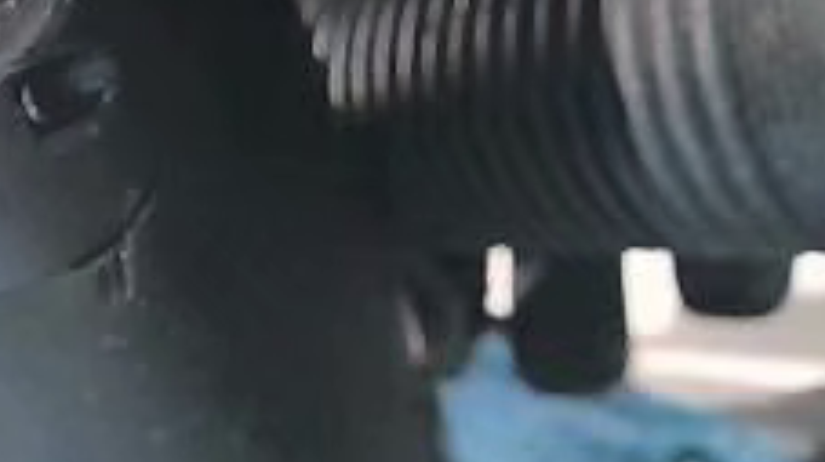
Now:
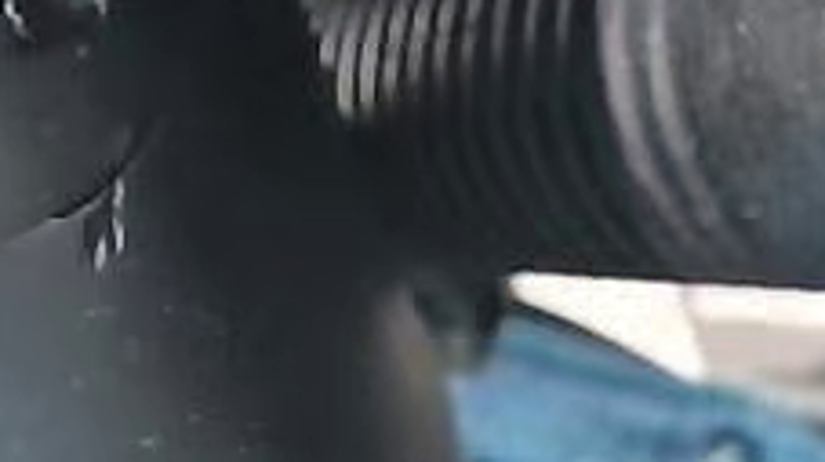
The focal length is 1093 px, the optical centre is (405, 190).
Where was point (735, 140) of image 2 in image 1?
moved
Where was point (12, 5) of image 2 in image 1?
moved
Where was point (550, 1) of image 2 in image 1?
on the gripper
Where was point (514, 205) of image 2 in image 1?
on the gripper
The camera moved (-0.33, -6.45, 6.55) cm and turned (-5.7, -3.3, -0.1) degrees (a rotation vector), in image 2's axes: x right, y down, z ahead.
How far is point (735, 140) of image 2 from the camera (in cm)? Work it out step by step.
Match in image 1: it moved, so can't triangulate
Estimated depth ~ 5.9 cm
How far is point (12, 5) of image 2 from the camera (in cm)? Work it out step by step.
Match in image 1: it moved, so can't triangulate
Estimated depth ~ 5.1 cm
